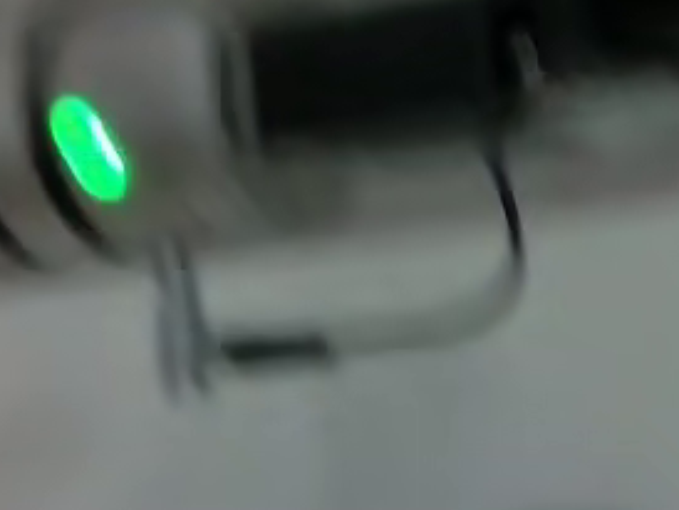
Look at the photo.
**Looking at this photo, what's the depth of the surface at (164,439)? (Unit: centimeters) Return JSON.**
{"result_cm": 50.2}

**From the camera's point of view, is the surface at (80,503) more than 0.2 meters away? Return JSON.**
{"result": true}

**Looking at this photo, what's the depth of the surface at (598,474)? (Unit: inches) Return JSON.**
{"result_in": 17.8}

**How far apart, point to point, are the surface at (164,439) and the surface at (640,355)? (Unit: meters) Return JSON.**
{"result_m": 0.165}

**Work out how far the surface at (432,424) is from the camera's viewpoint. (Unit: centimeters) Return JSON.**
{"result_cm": 48.8}

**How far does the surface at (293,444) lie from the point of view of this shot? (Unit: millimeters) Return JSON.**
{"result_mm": 488}

